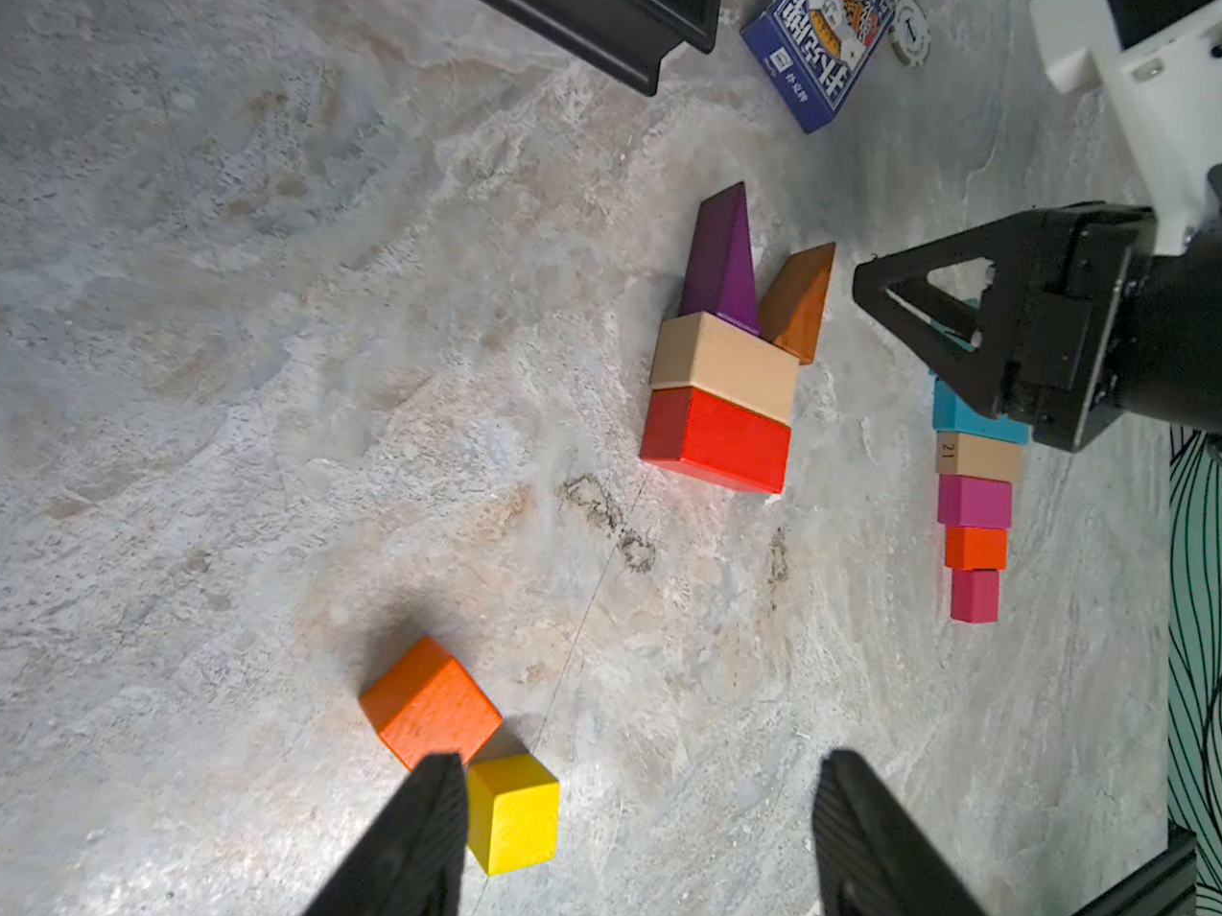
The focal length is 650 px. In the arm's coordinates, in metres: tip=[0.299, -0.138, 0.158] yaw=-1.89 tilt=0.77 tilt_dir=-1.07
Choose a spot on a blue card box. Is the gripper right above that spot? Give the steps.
Blue card box: pixel (818, 22)
Going straight down, the gripper lands at: (393, 599)
Offset right in the picture ≈ 0.190 m
Offset up in the picture ≈ 0.244 m
Picture right, in the arm's axes = (cos(yaw), sin(yaw)) = (cos(-1.89), sin(-1.89)) = (-0.314, -0.949)
Picture up, in the arm's axes = (-sin(yaw), cos(yaw)) = (0.949, -0.314)
Move = offset right × picture right + offset up × picture up = 0.190 × (-0.314, -0.949) + 0.244 × (0.949, -0.314) = (0.172, -0.257) m
Goal = tip + move = (0.299, -0.138) + (0.172, -0.257) = (0.471, -0.395) m
Length of the move = √(0.172² + (-0.257)²) = 0.309 m
Lined up (within 0.02 m)? 0.309 ≥ 0.02, so no
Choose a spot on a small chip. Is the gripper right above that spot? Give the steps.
Small chip: pixel (908, 42)
Going straight down, the gripper lands at: (393, 599)
Offset right in the picture ≈ 0.289 m
Offset up in the picture ≈ 0.277 m
Picture right, in the arm's axes = (cos(yaw), sin(yaw)) = (cos(-1.89), sin(-1.89)) = (-0.314, -0.949)
Picture up, in the arm's axes = (-sin(yaw), cos(yaw)) = (0.949, -0.314)
Move = offset right × picture right + offset up × picture up = 0.289 × (-0.314, -0.949) + 0.277 × (0.949, -0.314) = (0.172, -0.361) m
Goal = tip + move = (0.299, -0.138) + (0.172, -0.361) = (0.471, -0.499) m
Length of the move = √(0.172² + (-0.361)²) = 0.400 m
Lined up (within 0.02 m)? 0.400 ≥ 0.02, so no
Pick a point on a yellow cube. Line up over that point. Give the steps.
Yellow cube: pixel (513, 810)
Going straight down, the gripper lands at: (393, 599)
Offset right in the picture ≈ 0.035 m
Offset up in the picture ≈ -0.065 m
Picture right, in the arm's axes = (cos(yaw), sin(yaw)) = (cos(-1.89), sin(-1.89)) = (-0.314, -0.949)
Picture up, in the arm's axes = (-sin(yaw), cos(yaw)) = (0.949, -0.314)
Move = offset right × picture right + offset up × picture up = 0.035 × (-0.314, -0.949) + (-0.065) × (0.949, -0.314) = (-0.073, -0.013) m
Goal = tip + move = (0.299, -0.138) + (-0.073, -0.013) = (0.226, -0.151) m
Length of the move = √((-0.073)² + (-0.013)²) = 0.074 m
Lined up before the move (within 0.02 m)? 0.074 ≥ 0.02, so no
